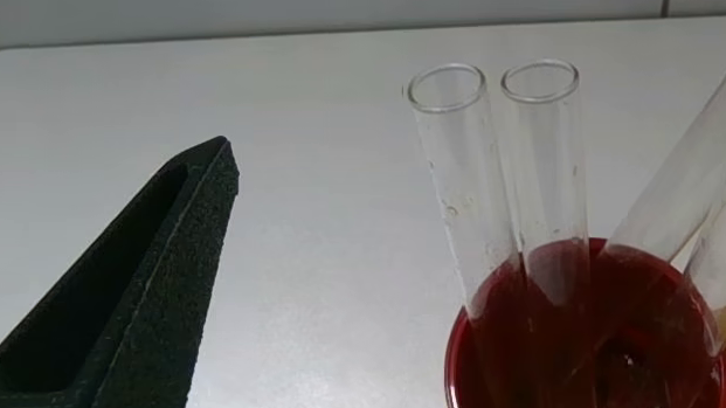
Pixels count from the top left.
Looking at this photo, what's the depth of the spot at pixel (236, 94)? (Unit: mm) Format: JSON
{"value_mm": 404}

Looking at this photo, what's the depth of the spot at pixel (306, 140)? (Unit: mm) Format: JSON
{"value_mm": 380}

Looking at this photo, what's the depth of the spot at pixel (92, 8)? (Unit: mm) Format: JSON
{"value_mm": 417}

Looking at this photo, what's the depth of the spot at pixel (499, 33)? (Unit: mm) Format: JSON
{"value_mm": 379}

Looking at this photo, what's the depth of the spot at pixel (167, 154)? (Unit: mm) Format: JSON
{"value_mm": 397}

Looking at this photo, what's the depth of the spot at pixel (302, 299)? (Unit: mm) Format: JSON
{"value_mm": 343}

